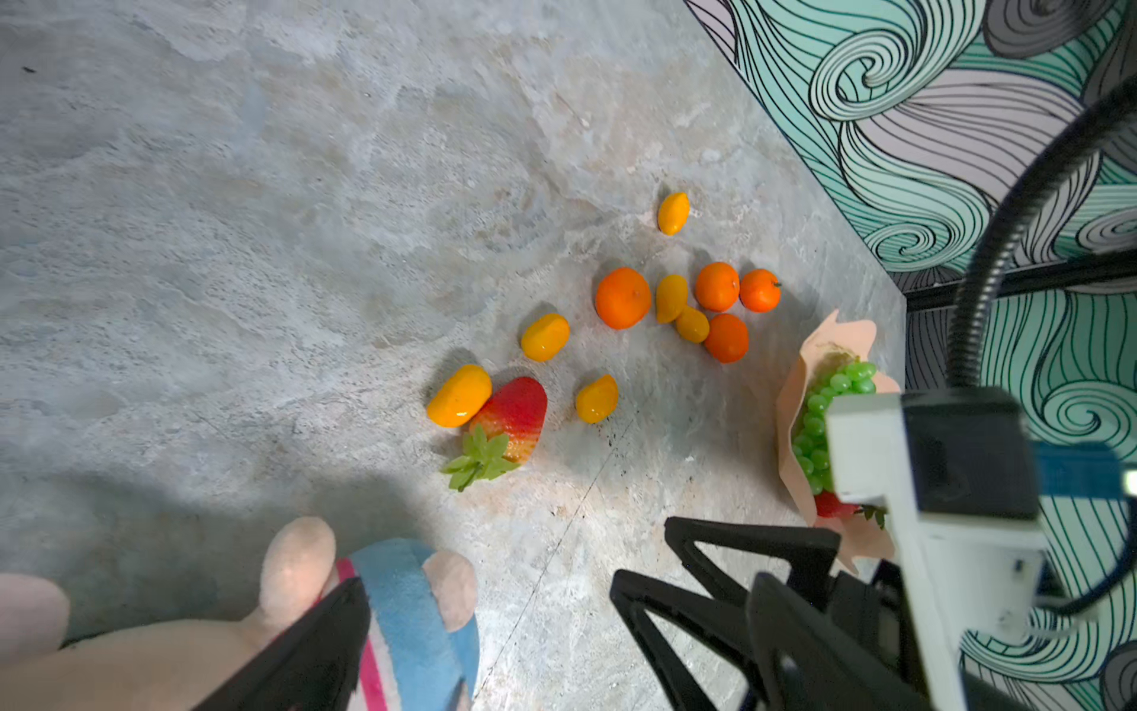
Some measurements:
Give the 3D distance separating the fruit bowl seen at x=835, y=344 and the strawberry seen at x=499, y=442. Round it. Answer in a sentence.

From the fruit bowl seen at x=835, y=344 to the strawberry seen at x=499, y=442 it is 42 centimetres.

